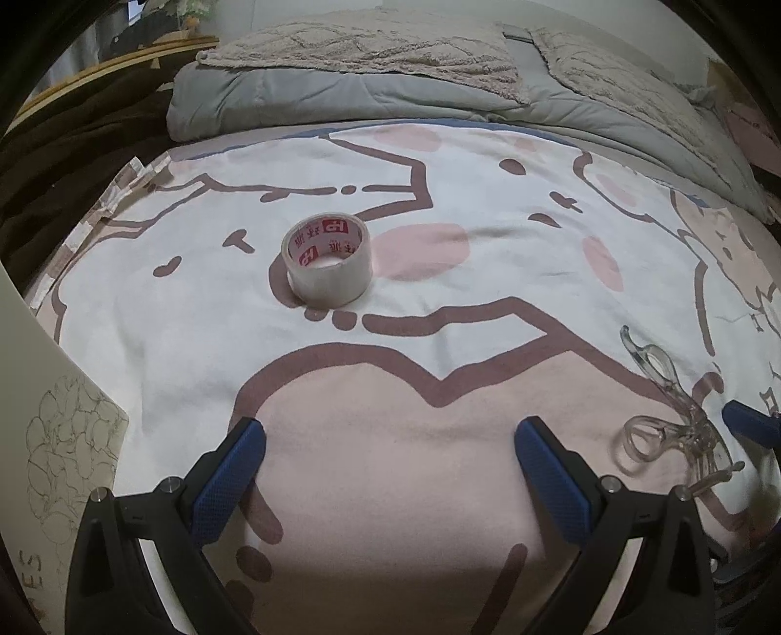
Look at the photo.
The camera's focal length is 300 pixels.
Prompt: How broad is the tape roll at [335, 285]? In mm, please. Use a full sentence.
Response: The breadth of the tape roll at [335, 285] is about 41 mm.

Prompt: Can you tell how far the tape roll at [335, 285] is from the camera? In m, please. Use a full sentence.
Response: Looking through the camera, the tape roll at [335, 285] is about 0.137 m away.

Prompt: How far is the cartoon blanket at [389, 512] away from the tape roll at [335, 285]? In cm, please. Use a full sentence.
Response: Taking depth into account, the cartoon blanket at [389, 512] and the tape roll at [335, 285] are 9.9 cm apart.

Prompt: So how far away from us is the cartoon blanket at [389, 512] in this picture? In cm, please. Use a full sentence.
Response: The cartoon blanket at [389, 512] has a depth from the camera of 8.5 cm.

